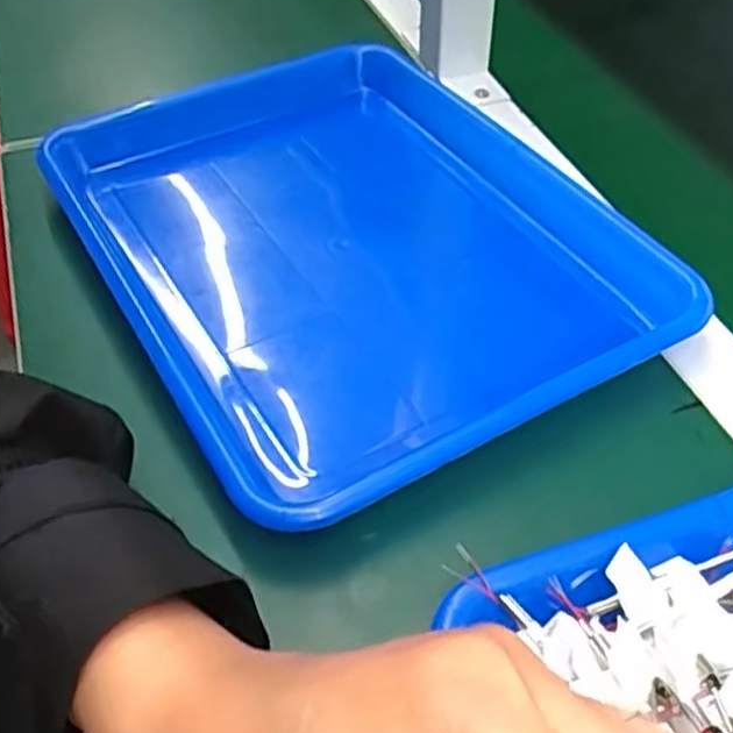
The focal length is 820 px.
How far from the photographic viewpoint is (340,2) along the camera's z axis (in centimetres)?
112.2

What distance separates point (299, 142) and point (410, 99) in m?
0.078

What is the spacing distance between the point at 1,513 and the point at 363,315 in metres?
0.233

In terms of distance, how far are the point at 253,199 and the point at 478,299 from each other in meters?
0.147

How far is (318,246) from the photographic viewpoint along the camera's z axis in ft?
1.509

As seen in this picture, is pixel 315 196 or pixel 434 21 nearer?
pixel 315 196

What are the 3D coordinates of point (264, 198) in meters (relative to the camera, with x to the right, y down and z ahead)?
(-0.061, -0.100, 0.494)

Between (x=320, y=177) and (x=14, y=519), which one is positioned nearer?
(x=14, y=519)

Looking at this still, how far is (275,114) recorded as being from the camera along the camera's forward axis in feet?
1.817

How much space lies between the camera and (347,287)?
1.443 feet

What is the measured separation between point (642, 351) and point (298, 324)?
0.169 m

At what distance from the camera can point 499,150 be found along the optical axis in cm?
48.2

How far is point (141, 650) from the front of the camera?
196 mm

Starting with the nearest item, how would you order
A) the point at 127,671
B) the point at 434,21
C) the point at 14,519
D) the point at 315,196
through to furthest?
the point at 127,671 < the point at 14,519 < the point at 315,196 < the point at 434,21

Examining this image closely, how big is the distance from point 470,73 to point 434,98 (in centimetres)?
9.2

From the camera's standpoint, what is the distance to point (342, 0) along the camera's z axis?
1.118 meters

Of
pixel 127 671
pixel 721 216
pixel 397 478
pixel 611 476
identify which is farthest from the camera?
pixel 721 216

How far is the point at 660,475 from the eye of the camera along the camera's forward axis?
376mm

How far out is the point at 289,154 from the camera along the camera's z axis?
534 millimetres

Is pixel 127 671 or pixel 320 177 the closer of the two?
pixel 127 671

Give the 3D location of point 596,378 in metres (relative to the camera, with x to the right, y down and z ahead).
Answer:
(0.101, 0.005, 0.358)

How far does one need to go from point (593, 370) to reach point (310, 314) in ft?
0.488

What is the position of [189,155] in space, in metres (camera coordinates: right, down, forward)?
(-0.115, -0.137, 0.537)
